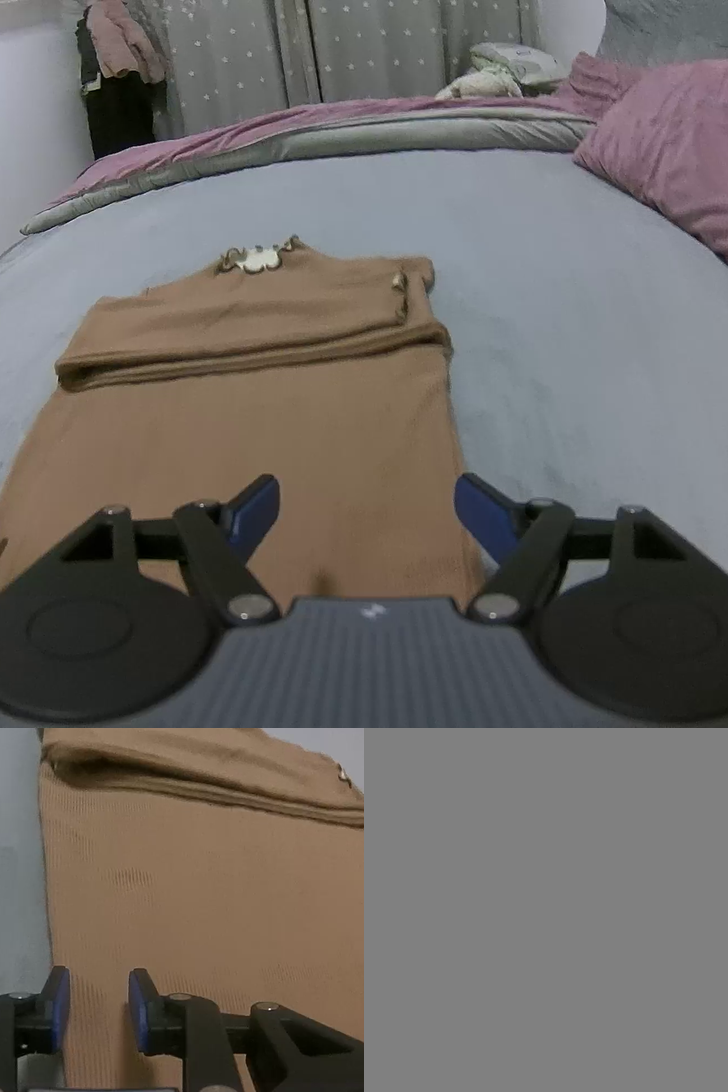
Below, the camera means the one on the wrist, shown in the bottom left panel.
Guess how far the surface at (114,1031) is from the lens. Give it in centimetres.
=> around 17.1 cm
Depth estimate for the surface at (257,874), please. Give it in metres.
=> around 0.283 m
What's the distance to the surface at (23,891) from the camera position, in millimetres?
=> around 202 mm
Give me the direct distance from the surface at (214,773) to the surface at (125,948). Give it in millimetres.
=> around 187 mm
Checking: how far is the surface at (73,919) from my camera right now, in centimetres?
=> around 19.9 cm
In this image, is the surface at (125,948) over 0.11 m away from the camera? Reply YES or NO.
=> YES
